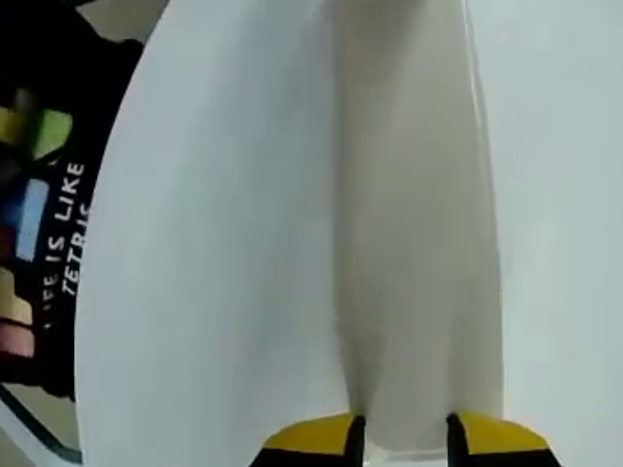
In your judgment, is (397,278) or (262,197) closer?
(397,278)

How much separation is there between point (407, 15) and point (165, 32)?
0.141 meters

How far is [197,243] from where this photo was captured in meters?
0.168

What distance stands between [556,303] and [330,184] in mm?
111

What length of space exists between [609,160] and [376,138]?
11.3 cm

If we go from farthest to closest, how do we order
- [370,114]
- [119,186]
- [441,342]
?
[119,186]
[370,114]
[441,342]

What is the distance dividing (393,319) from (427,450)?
5.2 cm

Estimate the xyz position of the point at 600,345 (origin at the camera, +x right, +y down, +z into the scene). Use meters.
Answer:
(0.127, 0.052, 0.125)

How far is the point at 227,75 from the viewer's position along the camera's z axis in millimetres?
174

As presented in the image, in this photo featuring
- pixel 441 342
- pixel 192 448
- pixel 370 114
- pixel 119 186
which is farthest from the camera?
pixel 119 186

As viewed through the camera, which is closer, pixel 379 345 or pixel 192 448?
pixel 379 345

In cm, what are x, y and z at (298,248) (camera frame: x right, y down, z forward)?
(-0.6, 0.6, 15.8)

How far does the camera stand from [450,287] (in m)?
0.121

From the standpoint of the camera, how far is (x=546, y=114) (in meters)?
0.140

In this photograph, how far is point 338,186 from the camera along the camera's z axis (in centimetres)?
15.6

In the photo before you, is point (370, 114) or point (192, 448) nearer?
point (370, 114)

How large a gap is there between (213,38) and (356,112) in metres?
0.100

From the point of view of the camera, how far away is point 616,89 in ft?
0.434

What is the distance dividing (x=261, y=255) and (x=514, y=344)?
11.5cm

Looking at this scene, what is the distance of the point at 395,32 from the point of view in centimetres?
13.9

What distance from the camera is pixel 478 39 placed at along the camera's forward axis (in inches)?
5.90

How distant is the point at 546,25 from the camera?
14.3 cm

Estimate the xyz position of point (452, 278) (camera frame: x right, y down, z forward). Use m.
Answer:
(0.048, 0.016, 0.122)
